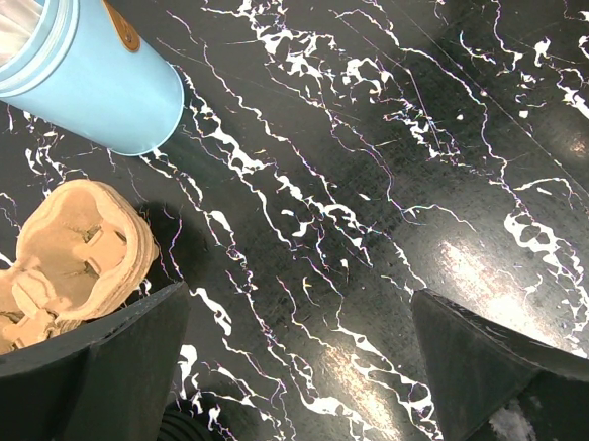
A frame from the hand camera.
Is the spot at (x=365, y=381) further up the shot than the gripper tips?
No
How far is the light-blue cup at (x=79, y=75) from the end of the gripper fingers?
About 242 mm
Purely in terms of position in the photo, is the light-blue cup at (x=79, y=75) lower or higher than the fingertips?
Higher
